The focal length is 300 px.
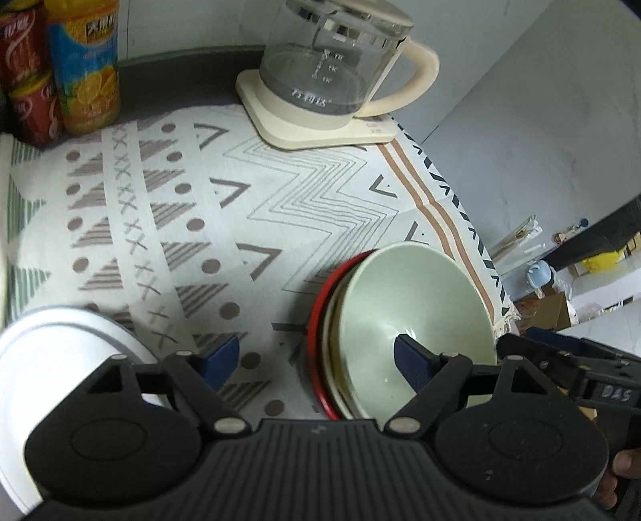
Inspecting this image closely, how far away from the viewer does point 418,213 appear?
389 mm

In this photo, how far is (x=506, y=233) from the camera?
87.2 centimetres

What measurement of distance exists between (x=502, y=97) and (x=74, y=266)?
1.082 m

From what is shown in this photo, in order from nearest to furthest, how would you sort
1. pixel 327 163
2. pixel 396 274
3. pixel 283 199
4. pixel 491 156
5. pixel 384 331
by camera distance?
pixel 396 274 → pixel 384 331 → pixel 283 199 → pixel 327 163 → pixel 491 156

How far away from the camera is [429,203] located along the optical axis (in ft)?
1.350

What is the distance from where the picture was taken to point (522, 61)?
1.881ft

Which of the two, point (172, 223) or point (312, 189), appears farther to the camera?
point (312, 189)

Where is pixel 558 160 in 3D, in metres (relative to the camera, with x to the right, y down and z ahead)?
(0.717, -0.317, 0.630)

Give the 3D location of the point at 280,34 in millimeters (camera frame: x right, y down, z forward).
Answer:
(-40, -254, 251)

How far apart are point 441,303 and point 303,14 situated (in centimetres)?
31.0

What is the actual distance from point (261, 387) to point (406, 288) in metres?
0.149

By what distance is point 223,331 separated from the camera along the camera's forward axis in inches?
9.54

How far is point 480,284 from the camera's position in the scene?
39.2 centimetres

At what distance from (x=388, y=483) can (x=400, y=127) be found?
20.70 inches

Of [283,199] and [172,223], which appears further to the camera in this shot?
[283,199]

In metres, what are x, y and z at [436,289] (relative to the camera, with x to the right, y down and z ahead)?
(0.102, 0.019, 0.242)

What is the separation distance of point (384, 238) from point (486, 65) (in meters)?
0.791

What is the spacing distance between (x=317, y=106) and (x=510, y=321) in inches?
17.12

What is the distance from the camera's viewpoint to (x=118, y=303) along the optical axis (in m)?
0.214

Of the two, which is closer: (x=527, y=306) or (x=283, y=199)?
(x=283, y=199)

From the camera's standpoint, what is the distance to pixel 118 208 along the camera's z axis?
244mm

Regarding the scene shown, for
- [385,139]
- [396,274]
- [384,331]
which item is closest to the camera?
[396,274]

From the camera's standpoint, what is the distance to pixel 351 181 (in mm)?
362
